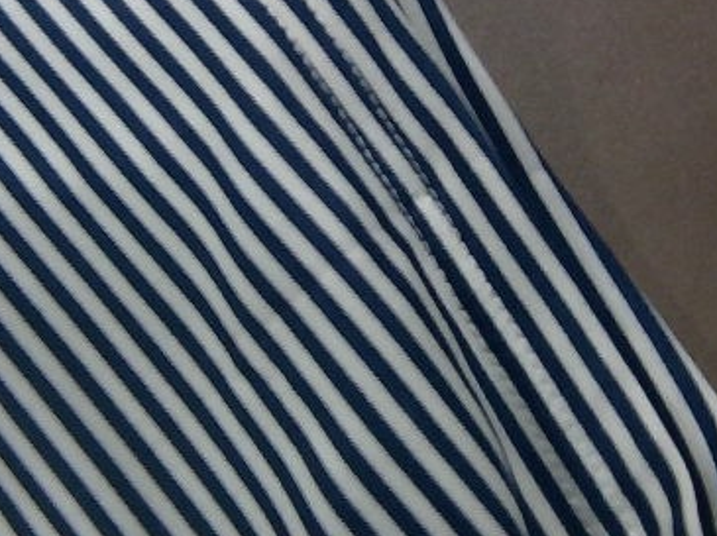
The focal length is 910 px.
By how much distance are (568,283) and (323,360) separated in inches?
1.77

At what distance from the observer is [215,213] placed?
168mm

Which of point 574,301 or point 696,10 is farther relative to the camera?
point 696,10

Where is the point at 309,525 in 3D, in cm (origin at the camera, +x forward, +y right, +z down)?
(16.0, -0.9, 4.4)

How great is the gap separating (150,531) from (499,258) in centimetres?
7.8

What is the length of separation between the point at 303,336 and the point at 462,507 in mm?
40

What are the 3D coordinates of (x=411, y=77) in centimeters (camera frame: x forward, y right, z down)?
(16.6, 1.0, -3.5)

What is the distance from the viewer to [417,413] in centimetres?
16.0

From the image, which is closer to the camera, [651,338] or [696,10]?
[651,338]

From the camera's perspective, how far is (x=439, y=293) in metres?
0.161

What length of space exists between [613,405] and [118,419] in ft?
0.285

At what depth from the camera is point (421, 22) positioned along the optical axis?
0.168 meters

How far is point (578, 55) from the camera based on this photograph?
0.178 meters

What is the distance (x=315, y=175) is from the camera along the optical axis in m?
0.167

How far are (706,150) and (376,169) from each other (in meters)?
0.063

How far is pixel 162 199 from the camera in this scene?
170 millimetres

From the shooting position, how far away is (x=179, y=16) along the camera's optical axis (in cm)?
17.3

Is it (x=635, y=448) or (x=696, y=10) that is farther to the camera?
(x=696, y=10)

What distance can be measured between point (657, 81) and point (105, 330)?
115mm

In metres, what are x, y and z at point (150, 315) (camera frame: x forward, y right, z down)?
(0.168, -0.039, 0.009)

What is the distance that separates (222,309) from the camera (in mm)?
167
